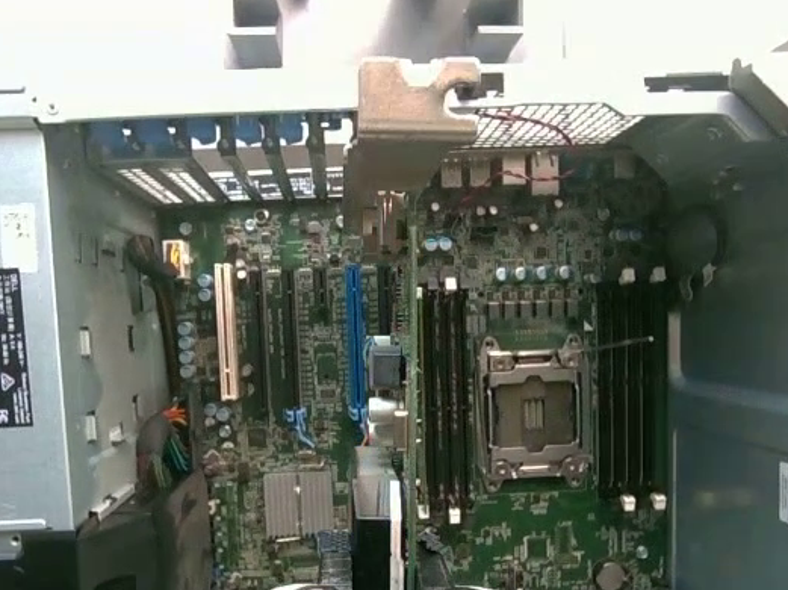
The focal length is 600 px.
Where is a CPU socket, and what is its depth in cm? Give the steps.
Position in the image: (530, 401)
Edges: (530, 352), (537, 477)
Size in the image = √((537 − 530)² + (477 − 352)²) = 125 px
Real size ≈ 8.3 cm
Depth = focal length × real size ÷ size in the image = 600 × 8.3 ÷ 125 = 39.8 cm
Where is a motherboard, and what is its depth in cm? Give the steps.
Position in the image: (483, 338)
Edges: (193, 436), (664, 375)
Size in the image = √((664 − 193)² + (436 − 375)²) = 475 px
Real size ≈ 31.1 cm
Depth = focal length × real size ÷ size in the image = 600 × 31.1 ÷ 475 = 39.3 cm
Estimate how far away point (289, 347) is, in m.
0.39
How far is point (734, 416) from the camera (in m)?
0.33
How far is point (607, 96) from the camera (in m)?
0.24
